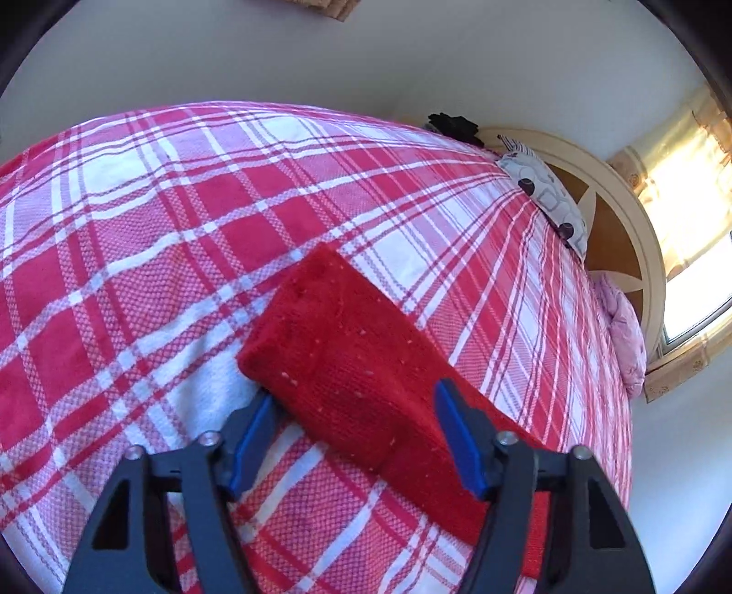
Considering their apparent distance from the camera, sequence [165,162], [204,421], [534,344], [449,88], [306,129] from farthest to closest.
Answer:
1. [449,88]
2. [534,344]
3. [306,129]
4. [165,162]
5. [204,421]

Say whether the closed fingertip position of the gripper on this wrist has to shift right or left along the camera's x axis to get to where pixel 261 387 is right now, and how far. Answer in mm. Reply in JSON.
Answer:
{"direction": "left", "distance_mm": 35}

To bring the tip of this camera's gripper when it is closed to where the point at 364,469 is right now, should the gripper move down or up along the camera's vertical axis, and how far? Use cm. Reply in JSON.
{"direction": "down", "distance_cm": 3.5}

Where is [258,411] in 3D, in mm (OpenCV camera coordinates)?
(-33, 33, 85)

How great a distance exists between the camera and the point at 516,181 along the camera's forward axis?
837 mm

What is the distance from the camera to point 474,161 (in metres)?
0.55

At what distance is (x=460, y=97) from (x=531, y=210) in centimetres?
104.7

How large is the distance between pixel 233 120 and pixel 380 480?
0.829ft

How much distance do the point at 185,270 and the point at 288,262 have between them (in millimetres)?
51

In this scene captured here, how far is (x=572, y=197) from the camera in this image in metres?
1.09

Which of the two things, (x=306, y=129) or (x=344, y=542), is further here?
(x=306, y=129)

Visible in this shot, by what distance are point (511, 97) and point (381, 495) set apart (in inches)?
71.03

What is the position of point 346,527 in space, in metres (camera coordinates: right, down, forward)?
(-0.005, 0.090, 0.091)

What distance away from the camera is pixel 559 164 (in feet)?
3.46

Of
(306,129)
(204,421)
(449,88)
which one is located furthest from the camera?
(449,88)

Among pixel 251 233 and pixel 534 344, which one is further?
pixel 534 344

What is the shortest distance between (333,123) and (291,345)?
25.4 cm

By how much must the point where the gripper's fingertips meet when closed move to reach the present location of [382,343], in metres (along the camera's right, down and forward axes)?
(0.012, -0.019, 0.001)

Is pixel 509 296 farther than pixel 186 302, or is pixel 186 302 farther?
pixel 509 296

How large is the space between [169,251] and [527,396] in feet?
0.96

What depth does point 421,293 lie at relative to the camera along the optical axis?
0.606ft

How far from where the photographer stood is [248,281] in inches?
4.64

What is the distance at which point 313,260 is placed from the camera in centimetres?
12.6

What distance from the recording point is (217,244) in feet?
0.38

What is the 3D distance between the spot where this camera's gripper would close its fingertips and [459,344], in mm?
93

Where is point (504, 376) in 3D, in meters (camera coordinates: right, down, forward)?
(0.124, 0.055, 0.209)

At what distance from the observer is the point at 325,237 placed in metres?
0.16
